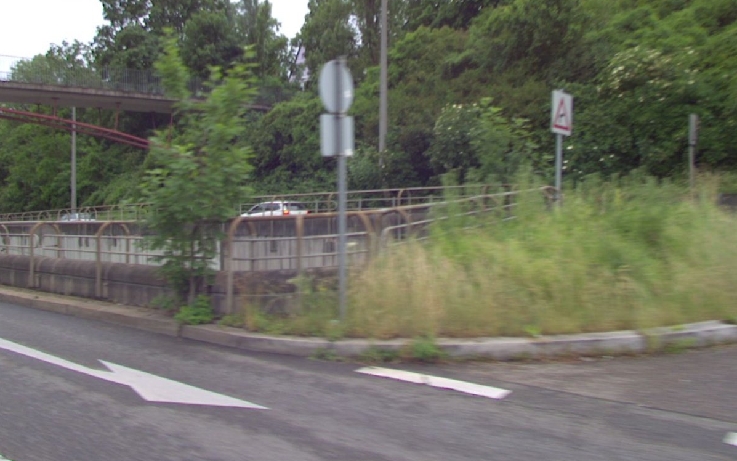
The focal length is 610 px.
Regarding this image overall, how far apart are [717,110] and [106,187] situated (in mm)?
43420

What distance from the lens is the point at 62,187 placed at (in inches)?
2021

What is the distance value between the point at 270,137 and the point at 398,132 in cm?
810

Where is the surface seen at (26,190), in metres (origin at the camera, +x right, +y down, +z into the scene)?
(-34.65, -3.83, 58.31)

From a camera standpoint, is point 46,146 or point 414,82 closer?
point 414,82

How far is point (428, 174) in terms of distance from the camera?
2713cm

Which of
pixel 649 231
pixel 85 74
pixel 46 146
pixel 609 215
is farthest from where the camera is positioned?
pixel 85 74

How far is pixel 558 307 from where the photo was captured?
6.62m

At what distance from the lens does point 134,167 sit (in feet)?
163

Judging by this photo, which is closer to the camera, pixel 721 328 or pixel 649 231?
pixel 721 328

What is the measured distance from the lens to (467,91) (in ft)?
92.5

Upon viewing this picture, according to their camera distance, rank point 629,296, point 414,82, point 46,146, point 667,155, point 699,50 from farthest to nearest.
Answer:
point 46,146 → point 414,82 → point 699,50 → point 667,155 → point 629,296

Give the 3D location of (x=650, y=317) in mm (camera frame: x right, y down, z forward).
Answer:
(2768, 822, 6578)

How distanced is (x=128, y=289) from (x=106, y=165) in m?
45.9

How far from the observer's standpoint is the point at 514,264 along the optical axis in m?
7.50

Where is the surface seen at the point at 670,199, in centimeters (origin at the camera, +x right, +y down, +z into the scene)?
(428, -46, 948)

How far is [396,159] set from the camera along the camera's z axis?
2624 centimetres

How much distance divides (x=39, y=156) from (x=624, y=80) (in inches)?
2212

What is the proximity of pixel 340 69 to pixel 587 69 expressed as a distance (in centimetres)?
2004

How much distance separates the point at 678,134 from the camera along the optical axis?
71.6ft

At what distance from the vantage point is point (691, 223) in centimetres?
870

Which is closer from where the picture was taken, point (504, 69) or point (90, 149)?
point (504, 69)

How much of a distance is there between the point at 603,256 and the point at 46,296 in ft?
28.0
